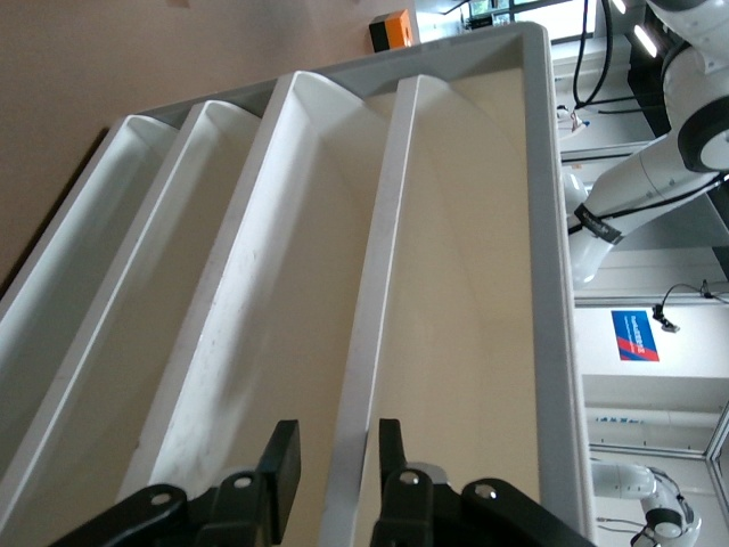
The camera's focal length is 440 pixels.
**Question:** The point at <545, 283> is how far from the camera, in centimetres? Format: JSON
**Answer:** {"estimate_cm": 14.6}

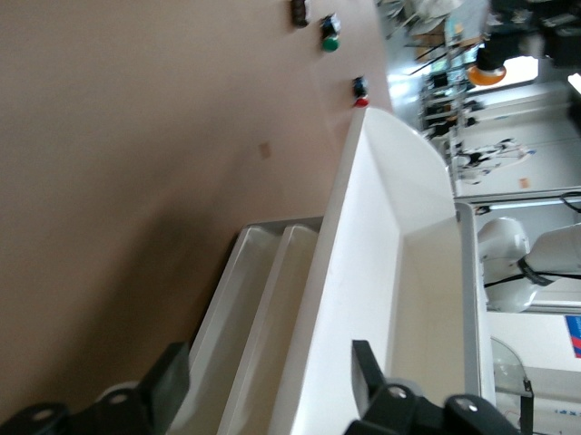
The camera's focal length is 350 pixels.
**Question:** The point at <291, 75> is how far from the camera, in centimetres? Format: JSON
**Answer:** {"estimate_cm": 66.0}

